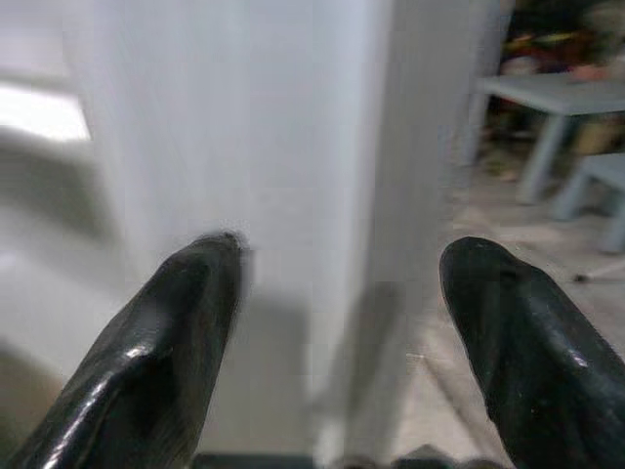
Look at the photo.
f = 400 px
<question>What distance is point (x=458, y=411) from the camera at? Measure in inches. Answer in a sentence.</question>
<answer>It's about 34.9 inches away.</answer>
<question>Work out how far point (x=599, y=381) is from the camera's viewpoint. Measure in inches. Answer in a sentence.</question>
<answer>Its depth is about 2.2 inches.</answer>
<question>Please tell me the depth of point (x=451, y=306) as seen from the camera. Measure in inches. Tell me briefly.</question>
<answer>Somewhere near 3.8 inches.</answer>
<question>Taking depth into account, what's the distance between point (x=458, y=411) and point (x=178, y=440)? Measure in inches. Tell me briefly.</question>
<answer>Straight line: 37.7 inches.</answer>
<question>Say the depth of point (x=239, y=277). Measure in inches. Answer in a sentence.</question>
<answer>Its depth is about 3.7 inches.</answer>
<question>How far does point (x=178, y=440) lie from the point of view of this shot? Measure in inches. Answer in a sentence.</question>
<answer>Point (x=178, y=440) sits about 2.7 inches away.</answer>
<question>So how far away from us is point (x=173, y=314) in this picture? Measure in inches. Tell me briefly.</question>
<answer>About 2.5 inches from the camera.</answer>
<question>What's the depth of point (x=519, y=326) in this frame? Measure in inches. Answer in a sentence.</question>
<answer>I'd say 2.7 inches.</answer>
